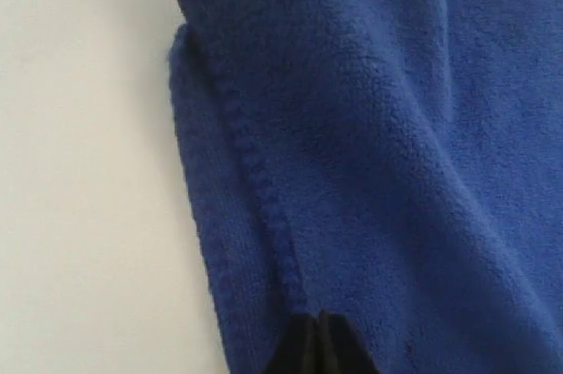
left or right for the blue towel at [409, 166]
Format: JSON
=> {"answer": "right"}
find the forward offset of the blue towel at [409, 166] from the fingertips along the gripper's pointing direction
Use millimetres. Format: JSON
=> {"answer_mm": 18}
